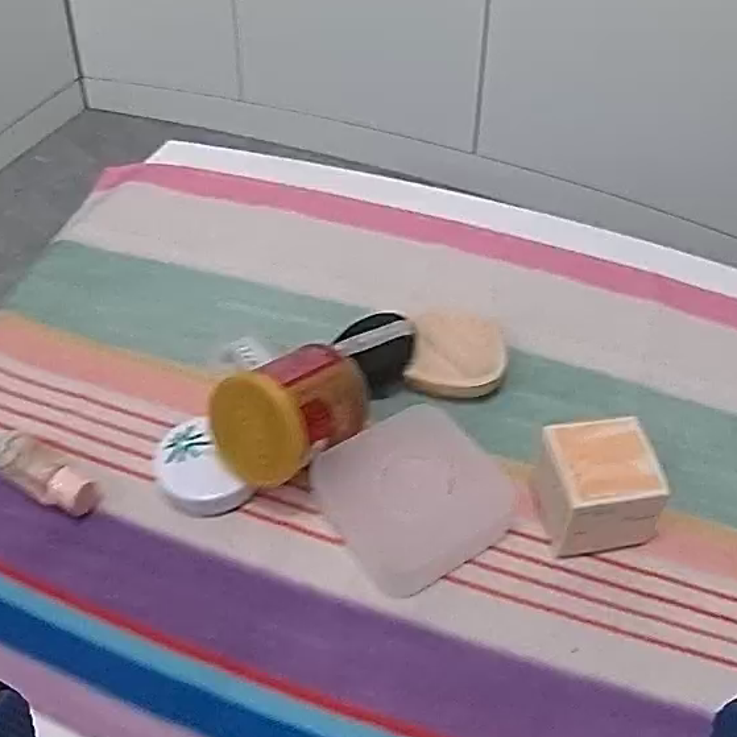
check: width of the frosted square lid at (417, 496) < 4.1 cm?
Answer:
no
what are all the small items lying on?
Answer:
a striped cloth
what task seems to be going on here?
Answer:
it looks like the gripper is moving over a table of small items, maybe to pick one up, but it's not clear which.
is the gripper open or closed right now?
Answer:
it looks open, with just the dark tips showing at the two bottom corners.
